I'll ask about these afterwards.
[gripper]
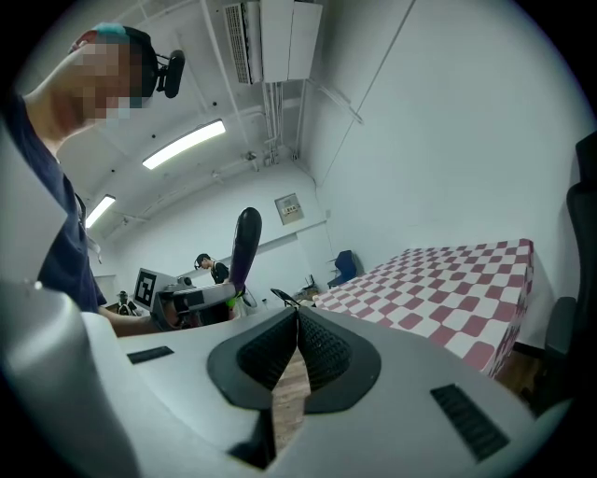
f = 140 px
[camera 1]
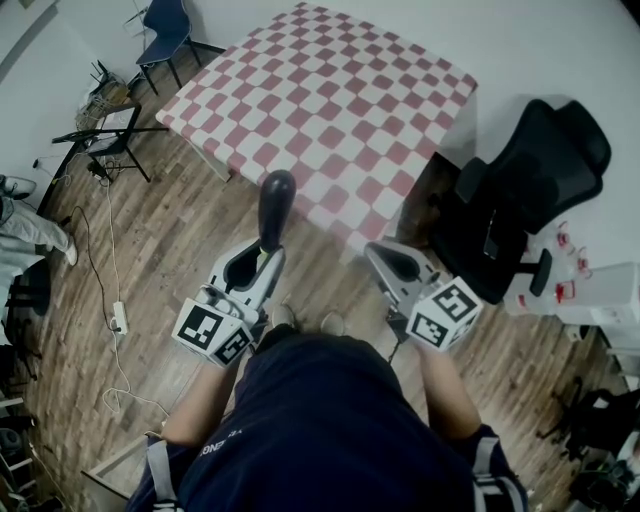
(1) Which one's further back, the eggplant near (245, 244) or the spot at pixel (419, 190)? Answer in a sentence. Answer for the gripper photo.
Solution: In terms of distance to the camera, between the eggplant near (245, 244) and the spot at pixel (419, 190) the larger belongs to the spot at pixel (419, 190).
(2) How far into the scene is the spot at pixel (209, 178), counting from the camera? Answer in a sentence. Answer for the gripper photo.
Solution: The spot at pixel (209, 178) appears at a camera distance of 255 cm.
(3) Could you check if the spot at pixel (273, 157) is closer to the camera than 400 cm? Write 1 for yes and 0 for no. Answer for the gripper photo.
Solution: 1
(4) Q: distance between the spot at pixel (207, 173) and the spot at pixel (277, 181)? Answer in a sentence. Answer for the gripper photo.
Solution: Between the spot at pixel (207, 173) and the spot at pixel (277, 181), the distance is 144 cm.
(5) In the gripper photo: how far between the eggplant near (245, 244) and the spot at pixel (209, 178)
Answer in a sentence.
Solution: The eggplant near (245, 244) and the spot at pixel (209, 178) are 321 cm apart.
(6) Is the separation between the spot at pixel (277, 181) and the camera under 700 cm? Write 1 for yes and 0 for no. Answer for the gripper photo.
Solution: 1
